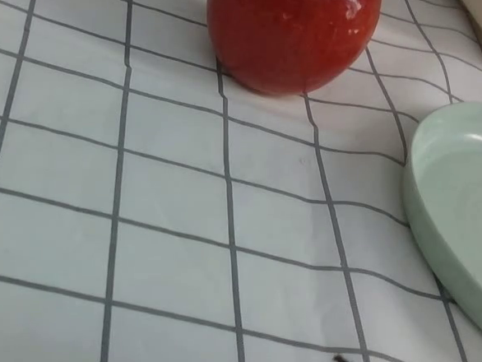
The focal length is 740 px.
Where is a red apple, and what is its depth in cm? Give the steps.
Location: (293, 10)
Opposite edges: (206, 13), (379, 13)
Span in the image = 379 − 206 = 173 px
Real span ≈ 7.7 cm
Depth = focal length × real span / span in the image = 740 × 7.7 / 173 = 32.9 cm
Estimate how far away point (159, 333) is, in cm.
24.3
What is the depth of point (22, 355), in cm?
22.0
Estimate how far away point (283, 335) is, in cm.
26.1
